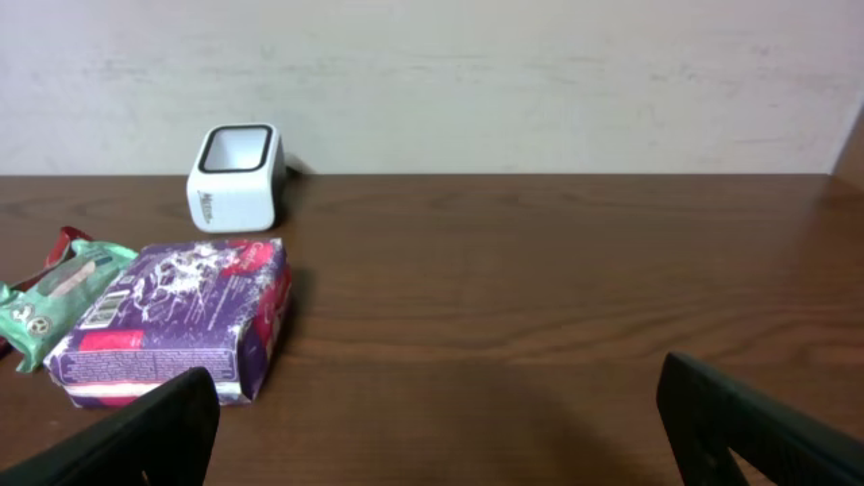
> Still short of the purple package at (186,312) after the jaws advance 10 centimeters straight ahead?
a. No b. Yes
b. Yes
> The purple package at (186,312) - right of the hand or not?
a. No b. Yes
a. No
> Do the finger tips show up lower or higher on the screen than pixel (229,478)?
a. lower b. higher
b. higher
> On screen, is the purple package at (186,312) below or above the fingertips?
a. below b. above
b. above
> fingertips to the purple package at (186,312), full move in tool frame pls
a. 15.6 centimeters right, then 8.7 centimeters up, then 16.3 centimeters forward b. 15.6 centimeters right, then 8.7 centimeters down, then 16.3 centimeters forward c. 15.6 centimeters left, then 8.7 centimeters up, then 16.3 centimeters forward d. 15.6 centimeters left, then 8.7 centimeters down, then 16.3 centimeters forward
d. 15.6 centimeters left, then 8.7 centimeters down, then 16.3 centimeters forward
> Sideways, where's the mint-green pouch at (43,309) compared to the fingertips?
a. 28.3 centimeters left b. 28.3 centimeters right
a. 28.3 centimeters left
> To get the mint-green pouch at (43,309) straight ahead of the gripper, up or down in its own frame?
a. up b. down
b. down
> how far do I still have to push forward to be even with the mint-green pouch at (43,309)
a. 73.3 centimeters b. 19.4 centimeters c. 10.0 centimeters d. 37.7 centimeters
b. 19.4 centimeters
